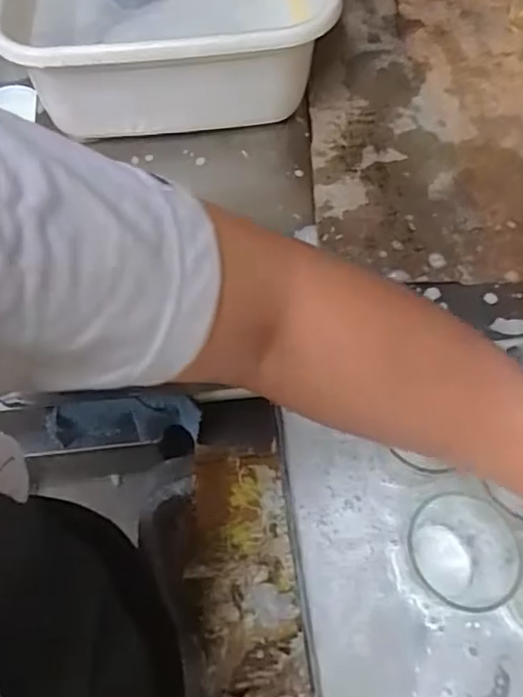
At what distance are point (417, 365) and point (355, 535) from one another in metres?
0.29

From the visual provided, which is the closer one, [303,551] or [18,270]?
[18,270]

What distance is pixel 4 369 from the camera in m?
0.23

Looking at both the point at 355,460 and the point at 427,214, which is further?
the point at 427,214

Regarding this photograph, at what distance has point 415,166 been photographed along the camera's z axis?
714mm

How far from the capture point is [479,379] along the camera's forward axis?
0.32m

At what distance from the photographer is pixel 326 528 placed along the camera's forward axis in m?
0.55

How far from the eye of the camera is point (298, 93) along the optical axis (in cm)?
70.8

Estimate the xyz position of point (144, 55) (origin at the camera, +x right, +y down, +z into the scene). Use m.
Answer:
(-0.126, -0.315, 0.588)

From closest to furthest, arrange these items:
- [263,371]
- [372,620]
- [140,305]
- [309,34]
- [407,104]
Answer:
1. [140,305]
2. [263,371]
3. [372,620]
4. [309,34]
5. [407,104]

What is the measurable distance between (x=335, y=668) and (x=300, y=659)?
10.42 inches

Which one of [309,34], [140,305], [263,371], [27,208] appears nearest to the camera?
[27,208]

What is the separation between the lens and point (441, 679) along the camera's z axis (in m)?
0.51

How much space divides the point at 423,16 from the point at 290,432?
0.65 m

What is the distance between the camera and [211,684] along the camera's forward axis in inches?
29.92

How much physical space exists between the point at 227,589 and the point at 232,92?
0.60 meters

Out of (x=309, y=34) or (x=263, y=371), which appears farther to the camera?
(x=309, y=34)

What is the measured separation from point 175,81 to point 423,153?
0.32m

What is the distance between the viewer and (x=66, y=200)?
0.674 ft

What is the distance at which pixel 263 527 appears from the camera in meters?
0.79

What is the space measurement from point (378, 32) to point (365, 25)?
2.8 centimetres

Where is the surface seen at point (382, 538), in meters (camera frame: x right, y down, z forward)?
(0.103, 0.161, 0.553)

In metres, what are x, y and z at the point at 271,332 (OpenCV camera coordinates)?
(0.004, -0.009, 0.290)
